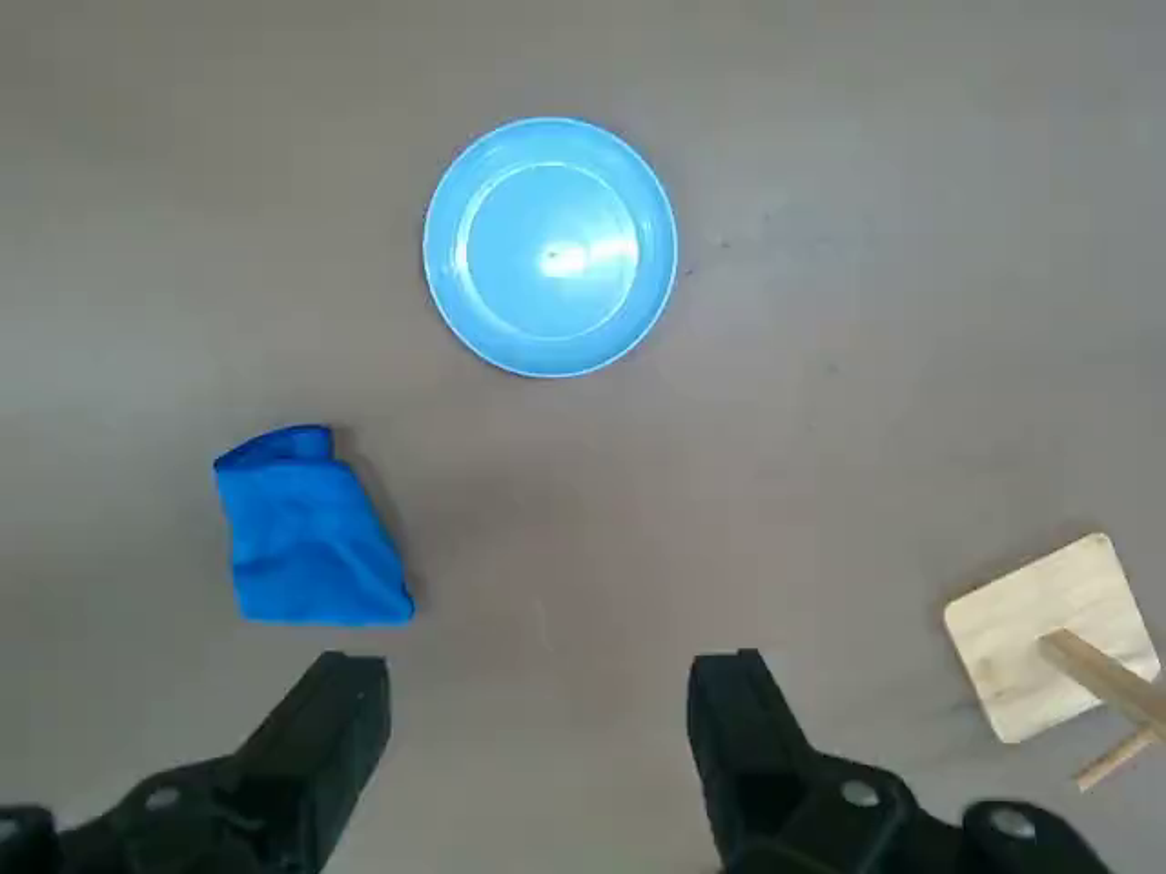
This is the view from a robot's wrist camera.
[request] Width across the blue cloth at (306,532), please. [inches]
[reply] Close to 4.9 inches.
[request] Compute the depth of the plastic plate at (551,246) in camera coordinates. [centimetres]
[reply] 56.3 centimetres.
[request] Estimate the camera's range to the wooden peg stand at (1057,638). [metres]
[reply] Roughly 0.622 metres.
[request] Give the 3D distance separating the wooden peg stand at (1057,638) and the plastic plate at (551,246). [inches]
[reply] I get 22.1 inches.
